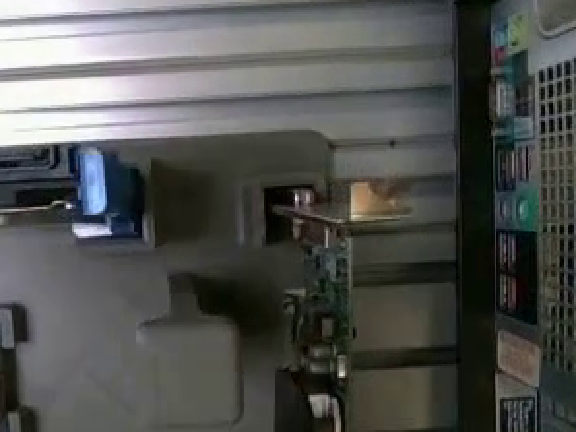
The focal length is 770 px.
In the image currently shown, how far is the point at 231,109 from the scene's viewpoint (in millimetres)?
349

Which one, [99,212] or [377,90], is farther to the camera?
[377,90]

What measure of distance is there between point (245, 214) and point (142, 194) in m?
0.052

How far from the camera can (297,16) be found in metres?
0.352

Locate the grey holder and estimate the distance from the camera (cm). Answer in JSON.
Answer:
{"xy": [130, 281], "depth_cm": 33.5}

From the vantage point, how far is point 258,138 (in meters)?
0.346

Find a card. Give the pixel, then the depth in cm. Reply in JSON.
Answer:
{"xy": [330, 318], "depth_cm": 28.0}

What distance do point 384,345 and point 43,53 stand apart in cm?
20.5

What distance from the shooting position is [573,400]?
0.288 meters

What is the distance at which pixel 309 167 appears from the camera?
348 mm

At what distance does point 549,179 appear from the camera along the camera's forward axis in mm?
300

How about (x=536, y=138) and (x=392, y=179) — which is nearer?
(x=536, y=138)

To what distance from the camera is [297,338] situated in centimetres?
30.3

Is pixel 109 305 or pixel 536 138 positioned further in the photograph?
pixel 109 305

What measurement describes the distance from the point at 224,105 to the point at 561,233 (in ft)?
0.489

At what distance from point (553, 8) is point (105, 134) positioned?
18.4 cm

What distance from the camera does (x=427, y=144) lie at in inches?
14.23

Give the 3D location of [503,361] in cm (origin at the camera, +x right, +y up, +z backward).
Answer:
(9.2, -6.4, -34.3)

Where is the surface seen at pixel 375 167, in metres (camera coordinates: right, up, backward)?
(0.038, 0.021, -0.359)
